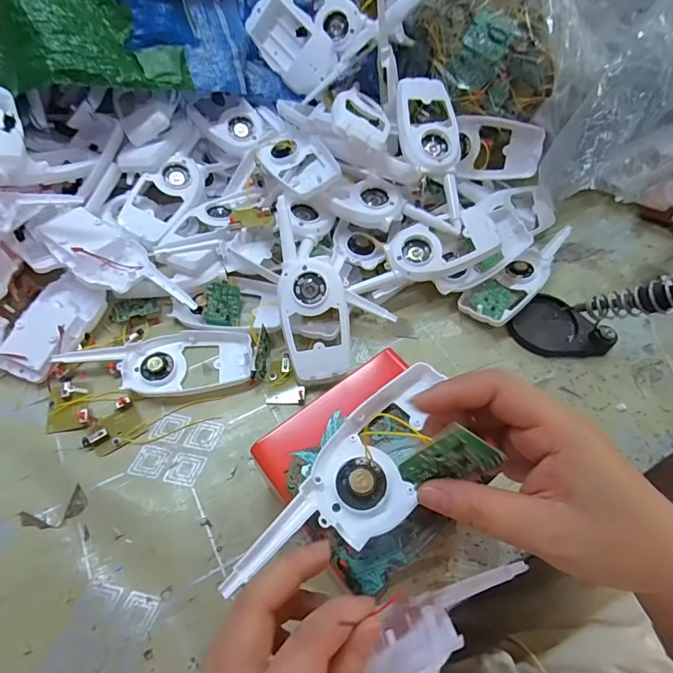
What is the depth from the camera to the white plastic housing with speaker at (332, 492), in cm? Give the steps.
Edge pixels: (387, 382), (229, 597)
Real size across the line of sight ≈ 15.3 cm
Size in pixels = √((387 - 229)² + (597 - 382)²) = 267 px
Focal length ≈ 430 px
Depth = focal length × real size / size in pixels = 430 × 15.3 / 267 = 24.6 cm
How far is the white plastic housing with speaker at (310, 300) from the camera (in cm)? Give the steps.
Edge pixels: (284, 196), (308, 385)
Real size across the line of sight ≈ 16.8 cm
Size in pixels = √((308 - 284)² + (385 - 196)²) = 191 px
Depth = focal length × real size / size in pixels = 430 × 16.8 / 191 = 37.8 cm
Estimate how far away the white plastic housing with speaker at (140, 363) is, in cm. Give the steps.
Edge pixels: (56, 363), (243, 332)
Real size across the line of sight ≈ 16.8 cm
Size in pixels = √((243 - 56)² + (363 - 332)²) = 190 px
Depth = focal length × real size / size in pixels = 430 × 16.8 / 190 = 38.0 cm
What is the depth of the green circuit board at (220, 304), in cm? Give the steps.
Edge pixels: (222, 281), (222, 326)
Real size across the line of sight ≈ 4.3 cm
Size in pixels = 326 - 281 = 45 px
Depth = focal length × real size / size in pixels = 430 × 4.3 / 45 = 41.1 cm
